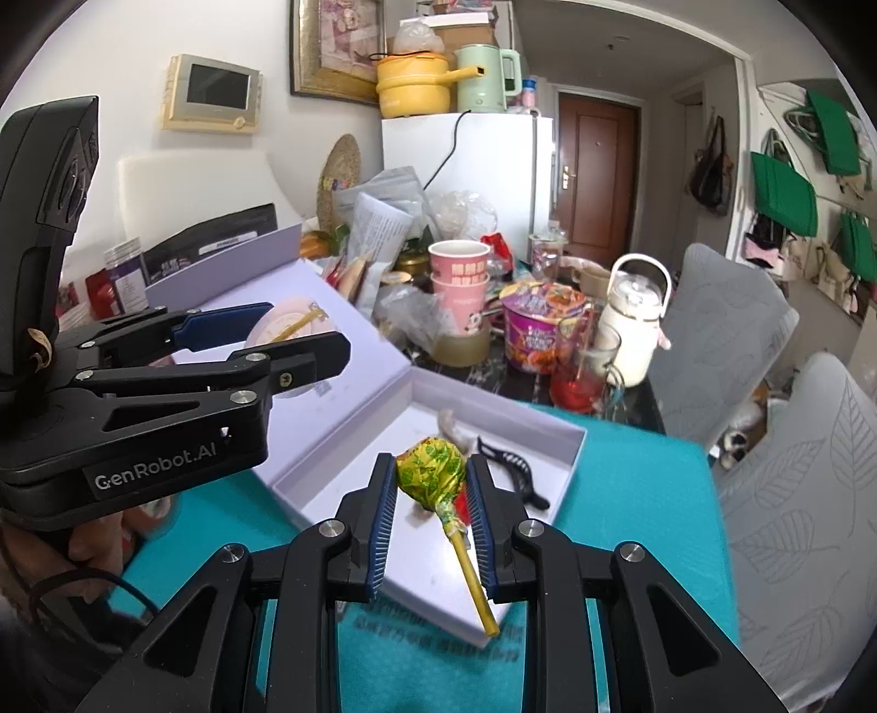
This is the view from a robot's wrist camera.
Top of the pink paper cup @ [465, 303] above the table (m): 0.107
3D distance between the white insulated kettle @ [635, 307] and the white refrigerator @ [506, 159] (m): 0.653
